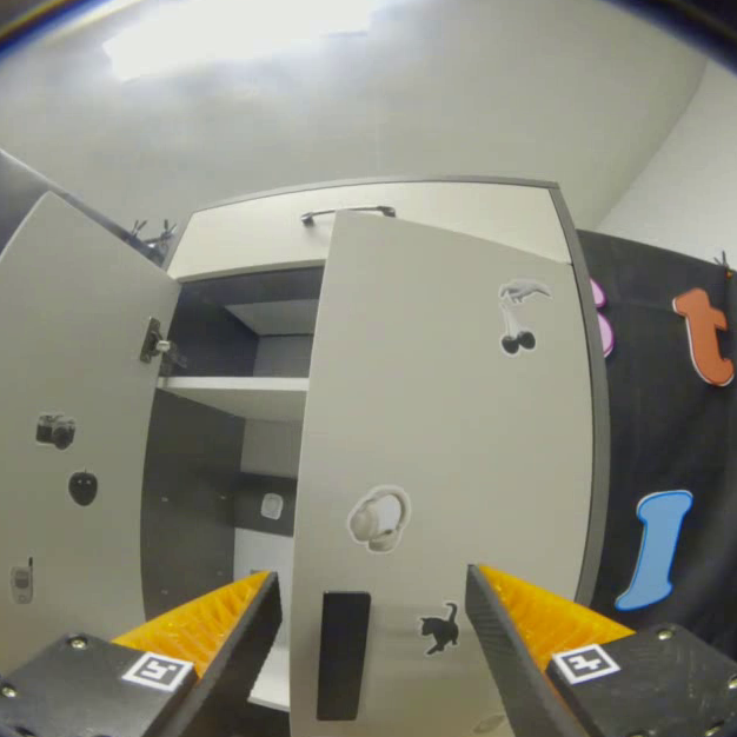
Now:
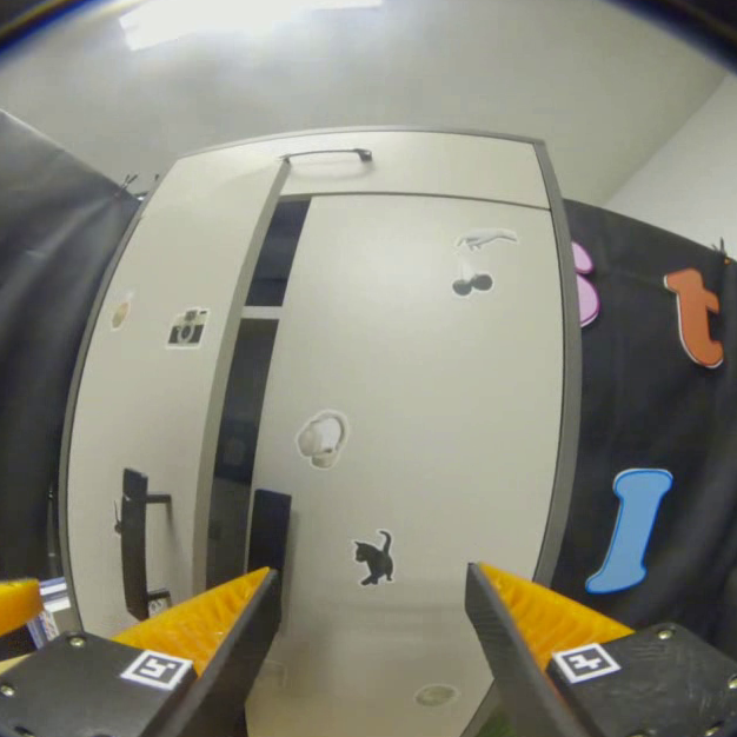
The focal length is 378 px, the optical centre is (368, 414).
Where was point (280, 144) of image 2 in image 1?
[298, 198]
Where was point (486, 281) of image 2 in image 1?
[530, 339]
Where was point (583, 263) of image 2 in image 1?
[598, 298]
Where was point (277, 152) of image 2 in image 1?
[297, 208]
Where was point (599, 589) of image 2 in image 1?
[627, 606]
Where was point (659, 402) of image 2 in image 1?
[676, 425]
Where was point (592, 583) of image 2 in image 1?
[621, 601]
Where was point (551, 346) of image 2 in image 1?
[583, 403]
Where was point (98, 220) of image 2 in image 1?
hidden
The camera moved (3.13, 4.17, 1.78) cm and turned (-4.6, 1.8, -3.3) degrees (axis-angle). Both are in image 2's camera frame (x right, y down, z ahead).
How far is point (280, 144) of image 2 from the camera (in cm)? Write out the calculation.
Match in image 1: (298, 198)
Lens distortion: too large to triangulate
Depth ≈ 37.6 cm
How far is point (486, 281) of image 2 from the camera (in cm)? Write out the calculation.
Match in image 1: (530, 339)
Lens distortion: too large to triangulate
Depth ≈ 31.3 cm
